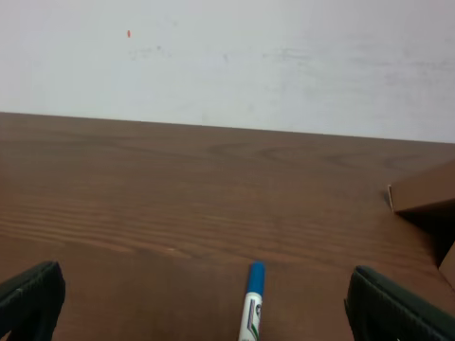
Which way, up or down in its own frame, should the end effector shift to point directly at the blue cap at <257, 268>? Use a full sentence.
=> To aim directly at the blue cap at <257, 268>, the end effector must shift, in its own frame, down.
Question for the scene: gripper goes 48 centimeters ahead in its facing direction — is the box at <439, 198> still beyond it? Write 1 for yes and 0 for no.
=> 0
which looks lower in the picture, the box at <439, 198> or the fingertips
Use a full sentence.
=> The fingertips are lower in the picture.
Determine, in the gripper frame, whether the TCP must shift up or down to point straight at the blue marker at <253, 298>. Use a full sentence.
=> In the gripper's frame, the vertical direction toward the blue marker at <253, 298> is down.
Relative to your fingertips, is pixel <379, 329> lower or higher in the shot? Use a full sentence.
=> In the shot, pixel <379, 329> appears lower than the fingertips.
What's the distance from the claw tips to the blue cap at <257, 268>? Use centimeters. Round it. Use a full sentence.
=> Right now, the blue cap at <257, 268> is 23 centimeters from the gripper tips.
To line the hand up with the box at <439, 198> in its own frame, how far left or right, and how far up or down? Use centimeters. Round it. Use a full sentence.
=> To center the box at <439, 198> on the tool axis, the gripper moves 25 centimeters to the right and 9 centimeters down.
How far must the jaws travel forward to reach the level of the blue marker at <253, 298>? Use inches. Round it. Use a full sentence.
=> Only counting the approach direction, the blue marker at <253, 298> is forward of the fingertip plane by 5 inches.
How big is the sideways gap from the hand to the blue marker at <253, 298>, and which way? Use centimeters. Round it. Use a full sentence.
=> Measured sideways from the fingers, the position of the blue marker at <253, 298> is 4 centimeters to the right.
